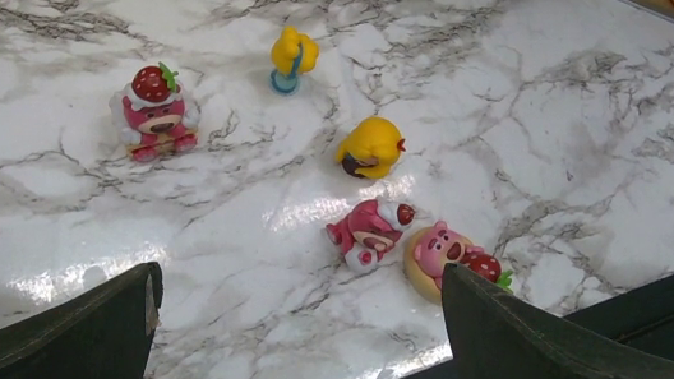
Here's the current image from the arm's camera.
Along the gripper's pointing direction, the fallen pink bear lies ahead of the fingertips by 0.117 m.
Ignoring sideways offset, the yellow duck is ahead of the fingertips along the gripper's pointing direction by 0.165 m.
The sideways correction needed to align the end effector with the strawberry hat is 0.090 m to the left.
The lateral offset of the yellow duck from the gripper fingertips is 0.040 m to the right.
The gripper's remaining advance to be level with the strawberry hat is 0.155 m.
